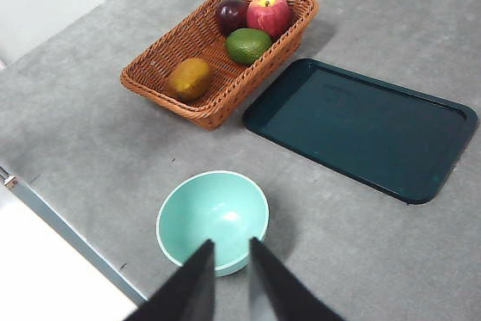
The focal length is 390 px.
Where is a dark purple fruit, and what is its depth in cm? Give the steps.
Pixel: (231, 13)
Endpoints: (217, 19), (246, 10)
Size in pixels = √((246 − 217)² + (19 − 10)²) = 30 px
True size ≈ 4.9 cm
Distance = focal length × true size / size in pixels = 390 × 4.9 / 30 = 63.7 cm
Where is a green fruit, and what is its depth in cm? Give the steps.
Pixel: (248, 43)
Endpoints: (231, 58), (261, 30)
Size in pixels = √((261 − 231)² + (58 − 30)²) = 41 px
True size ≈ 6.1 cm
Distance = focal length × true size / size in pixels = 390 × 6.1 / 41 = 58.0 cm
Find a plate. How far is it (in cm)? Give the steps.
Pixel: (361, 125)
Endpoints: (272, 82), (456, 163)
Size in pixels = √((456 − 272)² + (163 − 82)²) = 201 px
True size ≈ 27.0 cm
Distance = focal length × true size / size in pixels = 390 × 27.0 / 201 = 52.4 cm
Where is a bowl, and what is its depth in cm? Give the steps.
Pixel: (212, 219)
Endpoints: (160, 206), (266, 235)
Size in pixels = √((266 − 160)² + (235 − 206)²) = 110 px
True size ≈ 11.6 cm
Distance = focal length × true size / size in pixels = 390 × 11.6 / 110 = 41.1 cm
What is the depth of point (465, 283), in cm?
36.6
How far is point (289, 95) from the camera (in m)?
0.56
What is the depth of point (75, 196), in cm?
53.1
